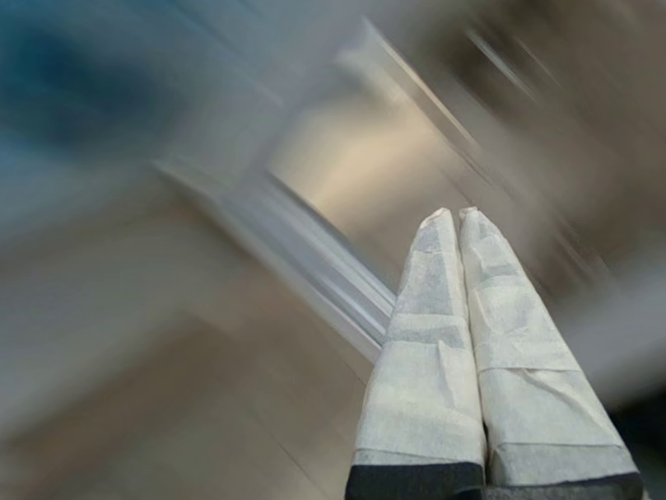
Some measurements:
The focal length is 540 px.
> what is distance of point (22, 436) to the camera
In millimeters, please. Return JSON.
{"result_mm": 412}
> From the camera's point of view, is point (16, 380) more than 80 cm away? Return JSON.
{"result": false}
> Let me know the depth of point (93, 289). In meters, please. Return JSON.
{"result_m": 0.49}
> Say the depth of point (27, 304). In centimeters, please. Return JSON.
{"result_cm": 46}
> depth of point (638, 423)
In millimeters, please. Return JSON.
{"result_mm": 567}
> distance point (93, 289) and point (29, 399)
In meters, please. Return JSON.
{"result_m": 0.10}
